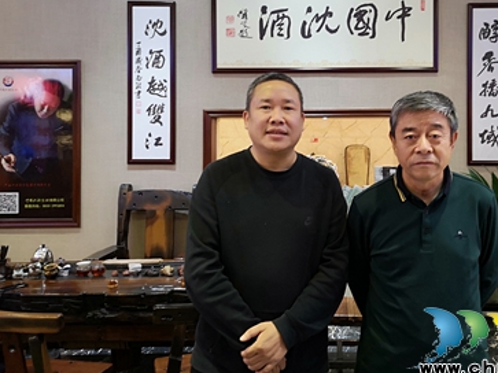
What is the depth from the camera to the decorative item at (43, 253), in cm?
345.0
